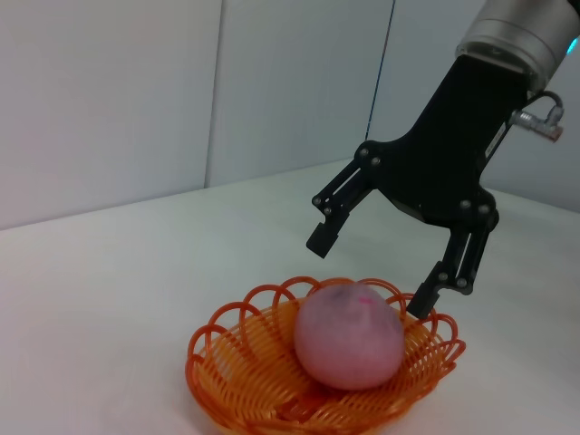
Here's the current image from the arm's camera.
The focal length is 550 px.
In three-dimensional space, how far apart are the peach near 349,336 and the spot at 464,202 (metres)? If it isn't there, say unknown. 0.095
Locate the basket and estimate the distance from the camera (metres). If it isn't there, say unknown. 231,381, 0.295 m
Depth to the spot at 112,69, please. Report lengths in metres. 0.497
Need depth of the spot at 117,179 from the camera. Report lengths in metres. 0.540
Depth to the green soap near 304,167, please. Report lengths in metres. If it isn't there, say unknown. unknown
